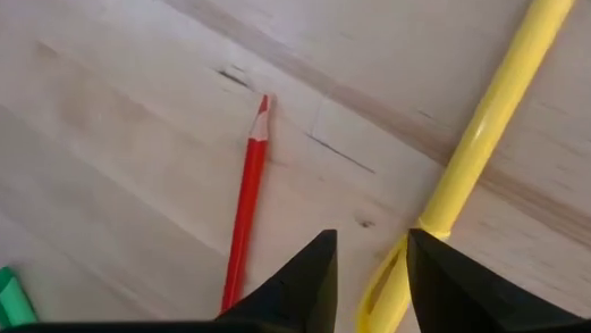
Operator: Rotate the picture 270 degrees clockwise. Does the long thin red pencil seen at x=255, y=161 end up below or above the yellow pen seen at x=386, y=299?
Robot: Below.
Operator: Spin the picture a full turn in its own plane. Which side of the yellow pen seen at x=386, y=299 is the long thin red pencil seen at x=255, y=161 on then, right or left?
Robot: Left.
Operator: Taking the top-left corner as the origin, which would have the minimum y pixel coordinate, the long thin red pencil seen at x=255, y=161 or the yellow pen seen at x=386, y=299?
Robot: The long thin red pencil.
